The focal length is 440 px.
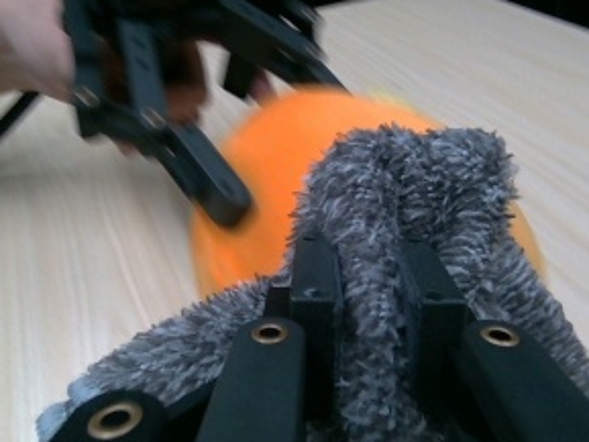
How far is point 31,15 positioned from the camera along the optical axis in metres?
0.229

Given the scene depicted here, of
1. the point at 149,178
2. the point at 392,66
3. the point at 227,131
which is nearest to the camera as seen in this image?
the point at 149,178

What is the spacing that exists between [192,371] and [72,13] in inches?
5.64

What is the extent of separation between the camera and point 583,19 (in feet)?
4.484

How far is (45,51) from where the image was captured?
0.741ft

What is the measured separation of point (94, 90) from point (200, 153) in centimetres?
4.2

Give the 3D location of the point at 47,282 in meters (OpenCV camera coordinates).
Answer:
(-0.135, 0.034, 0.248)

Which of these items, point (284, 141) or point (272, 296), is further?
point (284, 141)

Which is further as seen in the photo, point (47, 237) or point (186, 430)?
point (47, 237)

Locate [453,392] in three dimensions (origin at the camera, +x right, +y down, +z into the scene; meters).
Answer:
(0.026, 0.028, 0.070)

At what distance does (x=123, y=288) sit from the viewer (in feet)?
0.792

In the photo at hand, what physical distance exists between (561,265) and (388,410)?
8.05 inches

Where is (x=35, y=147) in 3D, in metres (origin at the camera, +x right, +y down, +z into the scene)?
(-0.201, -0.057, 0.353)

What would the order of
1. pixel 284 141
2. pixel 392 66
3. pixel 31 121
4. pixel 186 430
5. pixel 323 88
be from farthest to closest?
pixel 392 66 → pixel 31 121 → pixel 323 88 → pixel 284 141 → pixel 186 430

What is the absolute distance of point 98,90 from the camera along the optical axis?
155 mm

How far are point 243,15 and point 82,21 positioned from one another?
0.200 ft

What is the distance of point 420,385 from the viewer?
2.96 inches

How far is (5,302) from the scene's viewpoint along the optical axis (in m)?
0.239

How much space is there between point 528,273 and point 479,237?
1.4 centimetres

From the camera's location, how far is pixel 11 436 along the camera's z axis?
0.607 ft

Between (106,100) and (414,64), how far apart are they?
34.8cm

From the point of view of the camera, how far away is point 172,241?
10.47 inches

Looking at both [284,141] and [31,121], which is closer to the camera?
[284,141]
